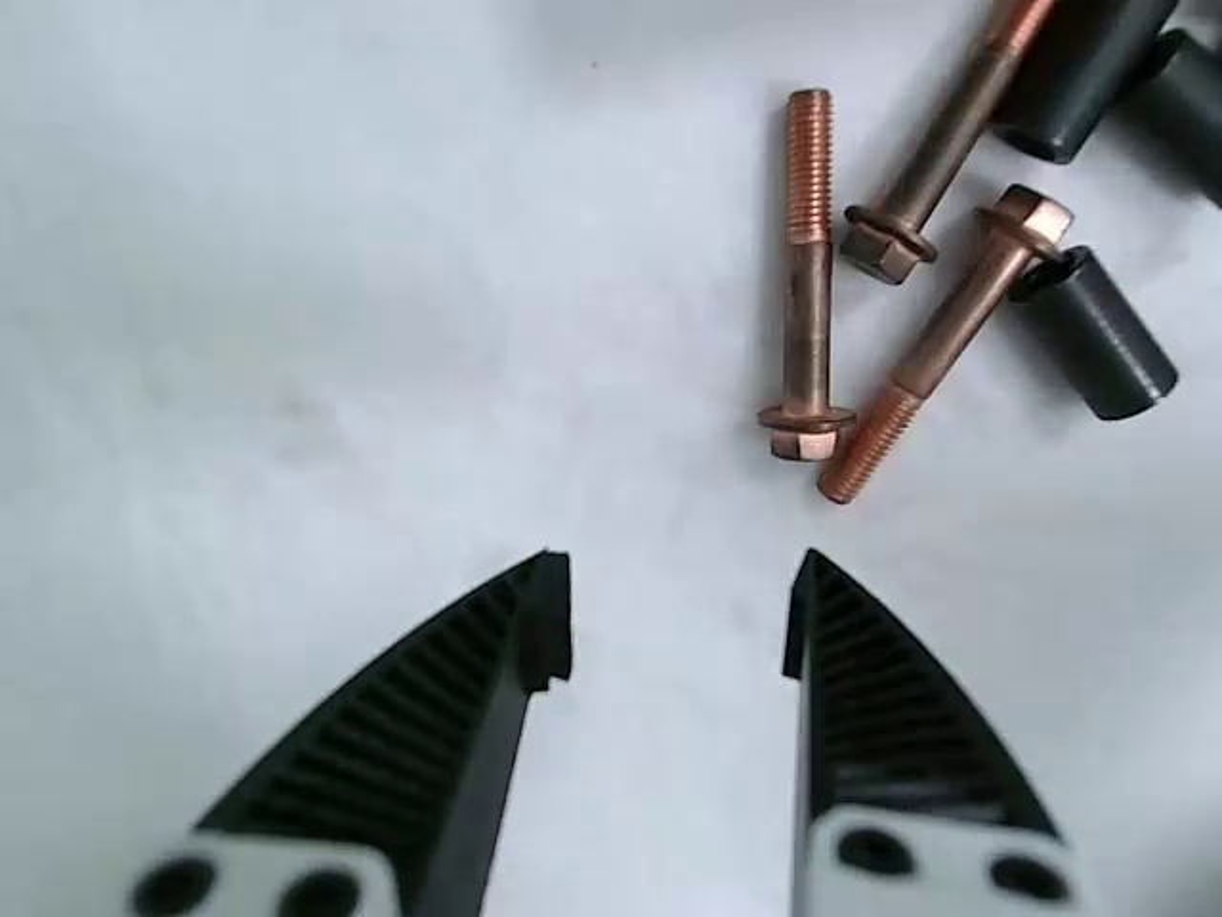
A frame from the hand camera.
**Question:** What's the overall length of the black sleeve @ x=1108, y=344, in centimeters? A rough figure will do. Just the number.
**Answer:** 4

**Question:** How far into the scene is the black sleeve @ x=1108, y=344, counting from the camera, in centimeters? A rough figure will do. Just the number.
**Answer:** 18

